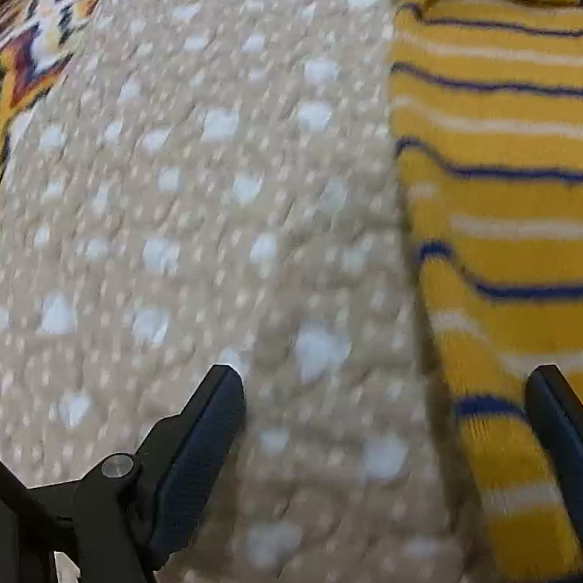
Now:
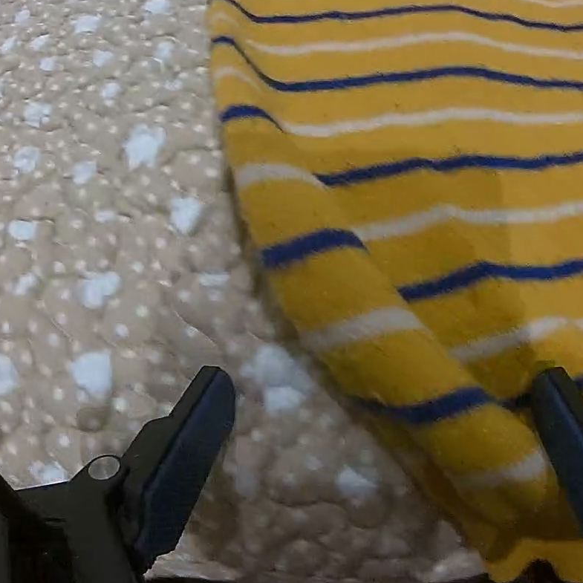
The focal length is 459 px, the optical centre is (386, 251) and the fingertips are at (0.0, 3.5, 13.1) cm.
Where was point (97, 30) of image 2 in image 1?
[236, 139]
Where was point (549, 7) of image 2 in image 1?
out of view
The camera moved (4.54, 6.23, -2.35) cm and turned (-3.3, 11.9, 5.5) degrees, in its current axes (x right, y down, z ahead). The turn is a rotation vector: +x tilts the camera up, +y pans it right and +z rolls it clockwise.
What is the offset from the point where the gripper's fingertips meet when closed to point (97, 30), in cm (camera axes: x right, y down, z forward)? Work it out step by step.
In image 1: (236, 139)
Lens distortion: too large to triangulate
Depth ≈ 17.0 cm
Right of the camera ≈ -13.9 cm
Down from the camera ≈ -10.7 cm
Offset = (right, down, depth) - fingertips = (-13.9, -10.7, 17.0) - (0.0, 3.5, 13.1) = (-13.9, -14.2, 3.9) cm
Between the fingers? no
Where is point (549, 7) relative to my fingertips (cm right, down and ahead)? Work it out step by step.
In image 1: out of view, so can't triangulate
Depth ≈ 19.6 cm
Right of the camera ≈ 8.2 cm
Down from the camera ≈ -12.3 cm
Offset = (right, down, depth) - fingertips = (8.2, -12.3, 19.6) - (0.0, 3.5, 13.1) = (8.2, -15.8, 6.5) cm
Between the fingers? no
